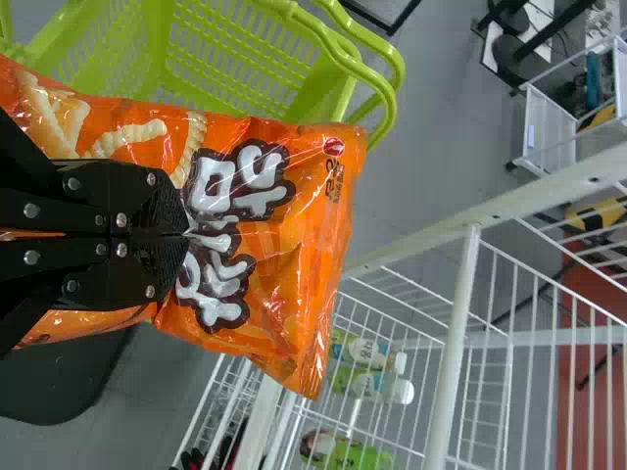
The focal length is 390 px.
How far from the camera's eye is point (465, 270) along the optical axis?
29.7 cm

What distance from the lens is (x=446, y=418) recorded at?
25.2 centimetres

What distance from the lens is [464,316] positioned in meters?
0.284

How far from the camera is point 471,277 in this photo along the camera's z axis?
0.295 metres

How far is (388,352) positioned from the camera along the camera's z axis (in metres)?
0.724
